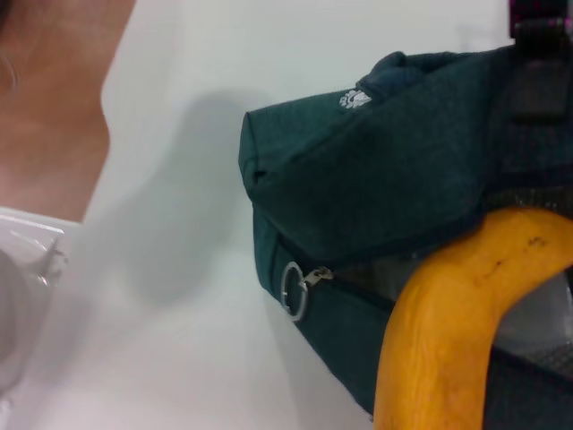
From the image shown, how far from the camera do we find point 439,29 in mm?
460

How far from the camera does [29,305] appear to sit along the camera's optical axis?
0.362 meters

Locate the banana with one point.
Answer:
(457,331)

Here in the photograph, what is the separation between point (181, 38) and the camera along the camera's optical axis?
45.2 centimetres

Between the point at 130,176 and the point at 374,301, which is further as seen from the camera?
the point at 130,176

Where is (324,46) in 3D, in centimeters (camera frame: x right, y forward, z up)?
(2.6, 44.9, 14.1)

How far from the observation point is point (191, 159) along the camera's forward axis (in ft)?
1.341

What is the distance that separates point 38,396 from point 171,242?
0.127 m

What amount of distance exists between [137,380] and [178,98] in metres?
0.213

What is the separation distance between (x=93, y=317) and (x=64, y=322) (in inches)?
0.74

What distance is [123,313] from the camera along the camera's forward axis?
1.197 feet

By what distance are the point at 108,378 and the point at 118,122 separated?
18.8cm

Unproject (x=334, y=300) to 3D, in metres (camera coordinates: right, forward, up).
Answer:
(0.020, 0.259, -0.040)

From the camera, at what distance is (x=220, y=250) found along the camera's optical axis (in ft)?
1.256

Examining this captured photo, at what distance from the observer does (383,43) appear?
45.2 centimetres

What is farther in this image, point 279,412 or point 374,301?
point 279,412

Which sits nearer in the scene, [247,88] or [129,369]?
[129,369]

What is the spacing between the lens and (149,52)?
17.48 inches
